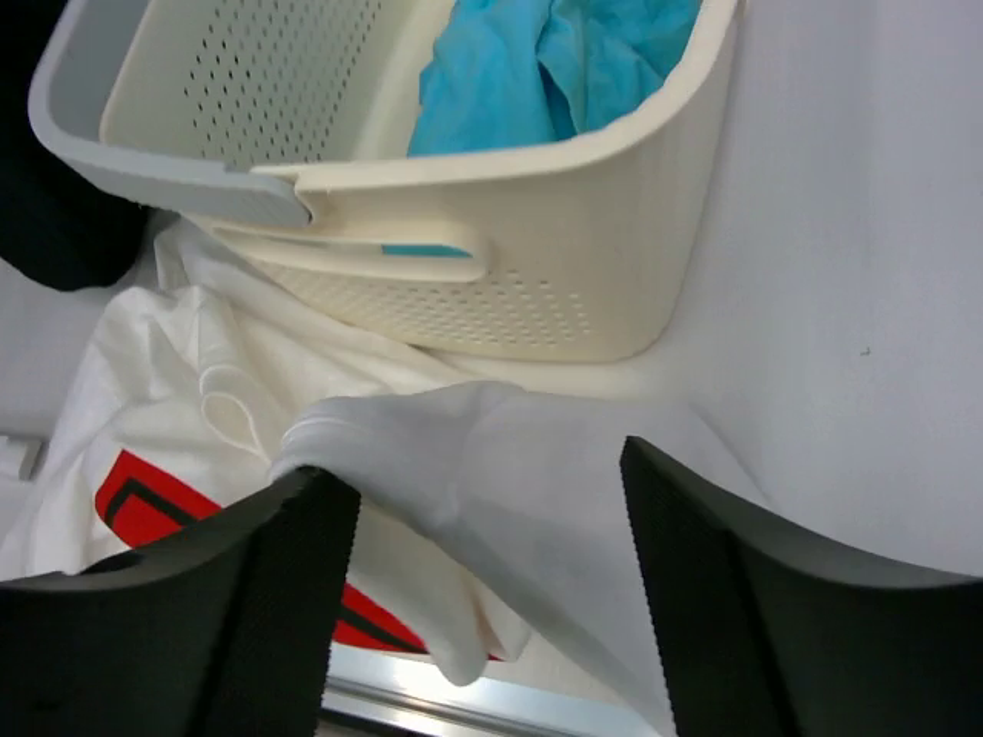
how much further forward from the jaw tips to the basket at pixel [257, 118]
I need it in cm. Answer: 25 cm
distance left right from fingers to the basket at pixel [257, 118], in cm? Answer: left by 14 cm
